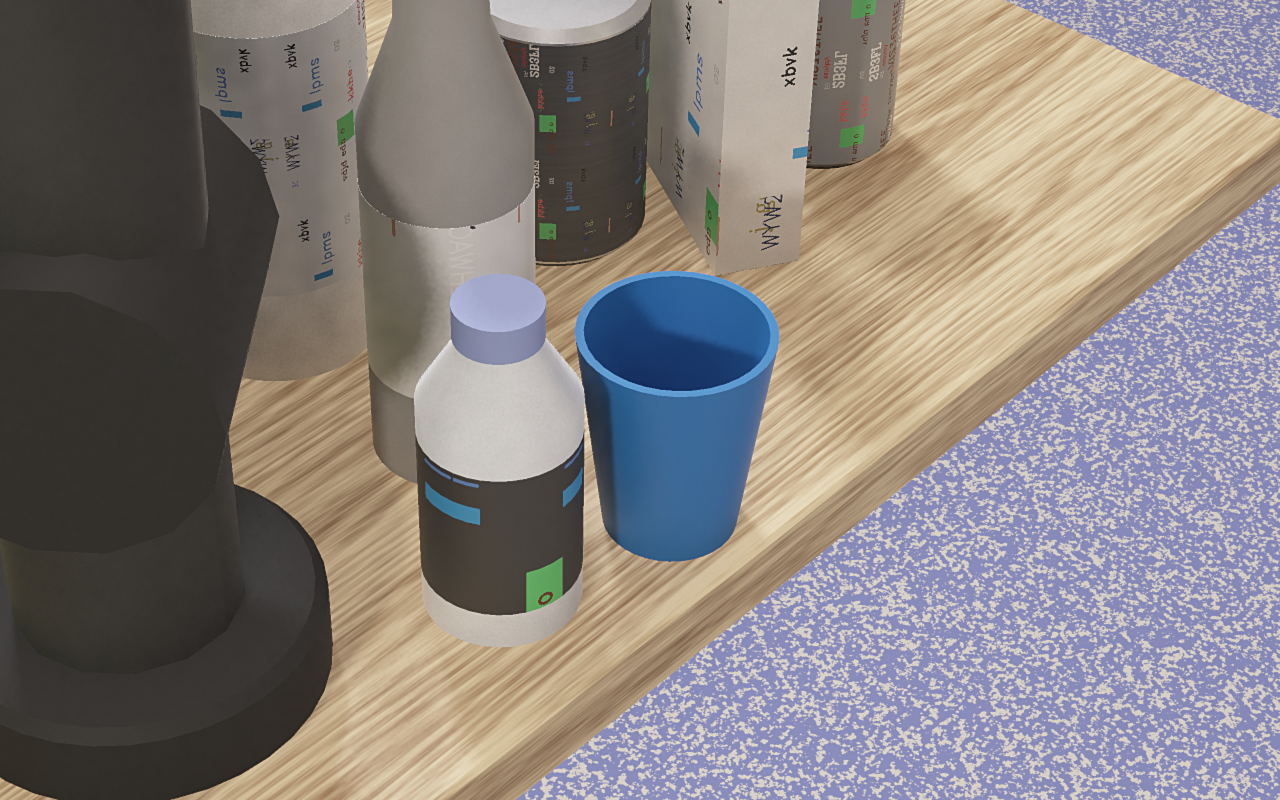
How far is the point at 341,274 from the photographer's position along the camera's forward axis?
937mm

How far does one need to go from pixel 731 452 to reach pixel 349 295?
0.584 ft

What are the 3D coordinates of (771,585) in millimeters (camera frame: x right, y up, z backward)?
(47, -67, -910)

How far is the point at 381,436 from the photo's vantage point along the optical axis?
0.912 meters

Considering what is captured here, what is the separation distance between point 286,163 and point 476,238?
0.092 meters

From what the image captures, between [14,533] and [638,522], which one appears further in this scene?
[638,522]

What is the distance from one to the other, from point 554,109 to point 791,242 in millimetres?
116

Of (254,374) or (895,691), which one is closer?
(254,374)

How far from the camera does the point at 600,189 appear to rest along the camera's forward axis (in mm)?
992

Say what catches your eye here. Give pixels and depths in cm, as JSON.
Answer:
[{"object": "bottle", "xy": [500, 470], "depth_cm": 79.9}, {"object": "can", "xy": [583, 118], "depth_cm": 96.8}]

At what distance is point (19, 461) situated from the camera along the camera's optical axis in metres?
0.711

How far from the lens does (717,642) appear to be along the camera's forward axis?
2155 mm

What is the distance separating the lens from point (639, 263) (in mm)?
1018

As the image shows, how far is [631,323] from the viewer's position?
878 millimetres

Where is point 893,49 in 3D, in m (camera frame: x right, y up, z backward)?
(0.105, 0.145, -1.048)

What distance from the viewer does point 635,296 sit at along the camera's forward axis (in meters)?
0.873

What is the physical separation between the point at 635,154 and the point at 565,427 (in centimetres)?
22.4

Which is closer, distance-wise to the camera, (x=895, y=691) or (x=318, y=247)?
(x=318, y=247)
